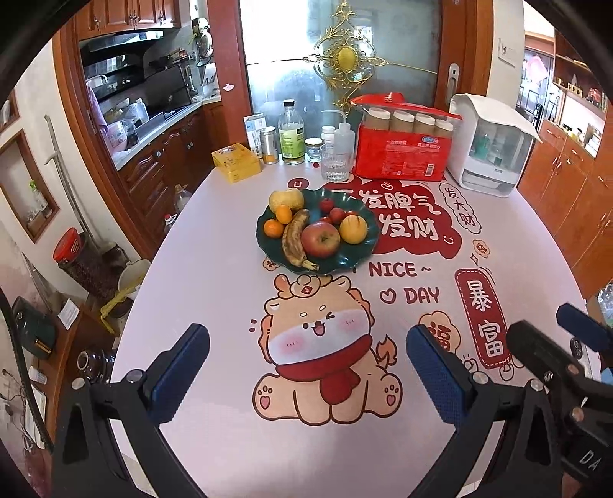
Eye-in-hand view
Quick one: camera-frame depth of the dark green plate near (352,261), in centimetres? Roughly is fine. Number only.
41
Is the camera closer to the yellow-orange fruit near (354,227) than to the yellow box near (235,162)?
yes
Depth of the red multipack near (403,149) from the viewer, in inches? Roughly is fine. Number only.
21
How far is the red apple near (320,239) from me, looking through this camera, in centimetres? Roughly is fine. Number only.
39
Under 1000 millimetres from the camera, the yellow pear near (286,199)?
yes
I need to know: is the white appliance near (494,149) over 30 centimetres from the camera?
yes
